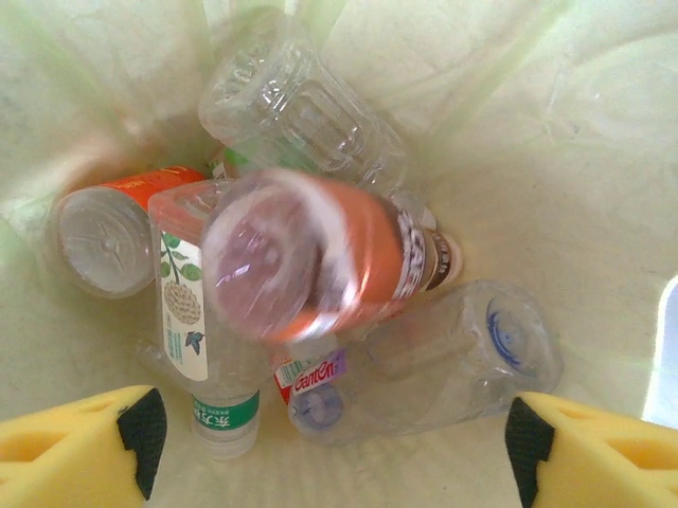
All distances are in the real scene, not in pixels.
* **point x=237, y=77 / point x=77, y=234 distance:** 106 mm
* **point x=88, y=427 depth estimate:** 70 mm
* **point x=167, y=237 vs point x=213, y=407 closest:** Point x=167, y=237
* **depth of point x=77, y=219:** 193 mm
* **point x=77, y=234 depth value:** 196 mm
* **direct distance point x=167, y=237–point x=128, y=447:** 117 mm
